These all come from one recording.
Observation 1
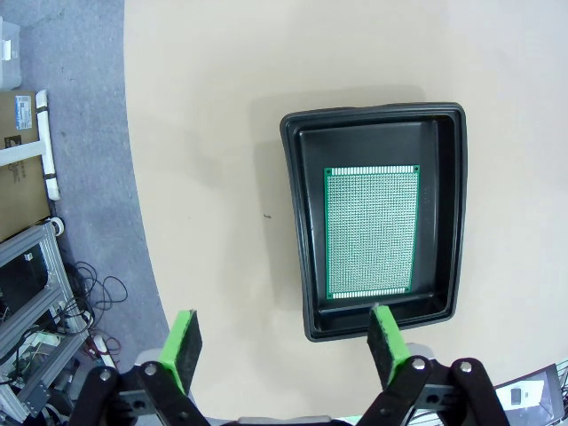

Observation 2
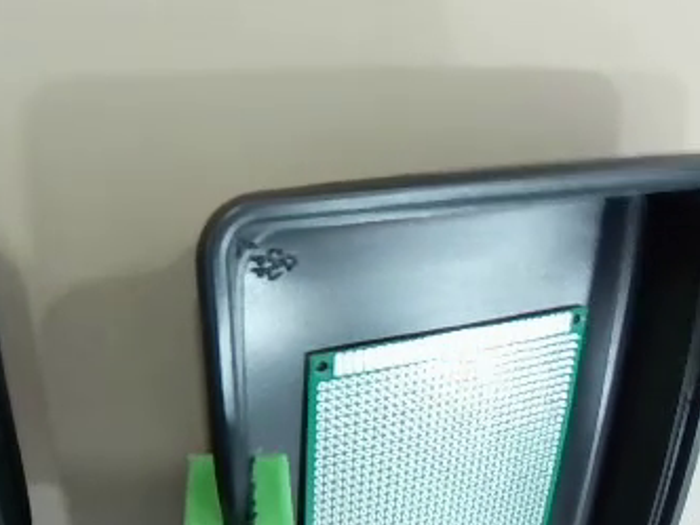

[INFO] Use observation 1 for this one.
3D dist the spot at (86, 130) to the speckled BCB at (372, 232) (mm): 1229
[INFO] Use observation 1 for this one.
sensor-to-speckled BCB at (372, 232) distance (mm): 263
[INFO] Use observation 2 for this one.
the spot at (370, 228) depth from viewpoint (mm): 158
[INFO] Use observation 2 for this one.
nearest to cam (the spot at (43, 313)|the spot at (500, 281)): spot at (43, 313)
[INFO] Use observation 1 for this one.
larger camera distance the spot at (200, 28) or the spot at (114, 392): spot at (200, 28)
